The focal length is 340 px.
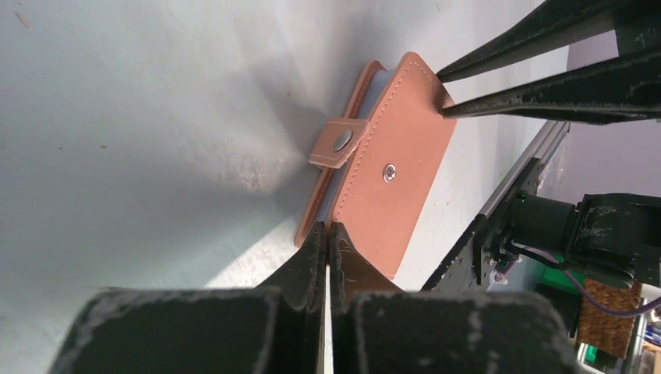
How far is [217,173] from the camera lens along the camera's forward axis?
128 mm

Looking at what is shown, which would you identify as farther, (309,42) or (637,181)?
(637,181)

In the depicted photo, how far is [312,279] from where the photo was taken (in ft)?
0.273

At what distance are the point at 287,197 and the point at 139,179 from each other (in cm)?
6.4

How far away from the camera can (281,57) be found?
13.7 cm

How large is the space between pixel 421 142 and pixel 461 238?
8.27 inches

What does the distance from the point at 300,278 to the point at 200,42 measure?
8.6 cm

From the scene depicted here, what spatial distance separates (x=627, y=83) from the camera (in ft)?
0.361

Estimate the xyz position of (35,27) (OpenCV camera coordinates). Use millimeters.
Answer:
(-74, -40, 83)

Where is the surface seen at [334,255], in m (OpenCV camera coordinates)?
(0.001, 0.020, 0.102)

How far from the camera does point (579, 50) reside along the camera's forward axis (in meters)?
0.538

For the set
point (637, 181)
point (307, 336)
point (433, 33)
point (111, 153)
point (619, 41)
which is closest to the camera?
point (307, 336)

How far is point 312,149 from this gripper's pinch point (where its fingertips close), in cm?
3.8

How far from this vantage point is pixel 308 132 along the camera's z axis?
156 mm

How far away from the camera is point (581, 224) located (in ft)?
1.165

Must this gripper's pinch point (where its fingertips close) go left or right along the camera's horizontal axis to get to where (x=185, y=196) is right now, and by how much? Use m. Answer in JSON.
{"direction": "left", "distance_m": 0.052}

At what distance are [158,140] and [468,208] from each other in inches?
11.53

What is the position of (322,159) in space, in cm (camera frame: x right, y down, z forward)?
(-0.4, -1.3, 15.1)

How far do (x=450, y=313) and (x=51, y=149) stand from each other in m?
0.108

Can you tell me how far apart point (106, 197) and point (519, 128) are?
0.418 metres

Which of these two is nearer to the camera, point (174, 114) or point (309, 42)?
point (174, 114)

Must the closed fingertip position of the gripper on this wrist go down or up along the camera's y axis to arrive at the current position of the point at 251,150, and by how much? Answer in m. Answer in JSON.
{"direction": "up", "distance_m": 0.033}

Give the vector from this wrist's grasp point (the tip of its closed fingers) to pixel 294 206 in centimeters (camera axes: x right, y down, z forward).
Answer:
(-1.7, -0.9, 1.1)

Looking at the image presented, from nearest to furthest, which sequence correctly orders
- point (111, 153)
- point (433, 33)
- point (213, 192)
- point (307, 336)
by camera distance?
1. point (307, 336)
2. point (111, 153)
3. point (213, 192)
4. point (433, 33)

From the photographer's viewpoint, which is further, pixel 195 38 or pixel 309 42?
pixel 309 42

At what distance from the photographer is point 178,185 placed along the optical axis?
11.8cm

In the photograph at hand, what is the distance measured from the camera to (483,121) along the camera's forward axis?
308mm
